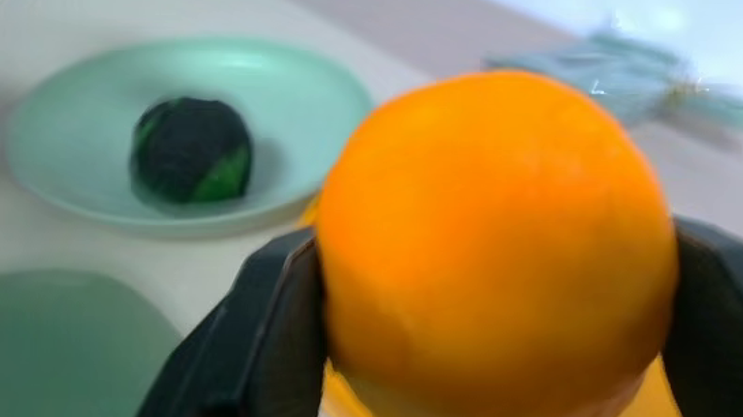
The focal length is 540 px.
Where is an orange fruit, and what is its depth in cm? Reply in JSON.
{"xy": [495, 236], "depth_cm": 7.3}
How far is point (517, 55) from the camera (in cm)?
46.7
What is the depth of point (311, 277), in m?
0.078
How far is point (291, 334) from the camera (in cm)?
6.9
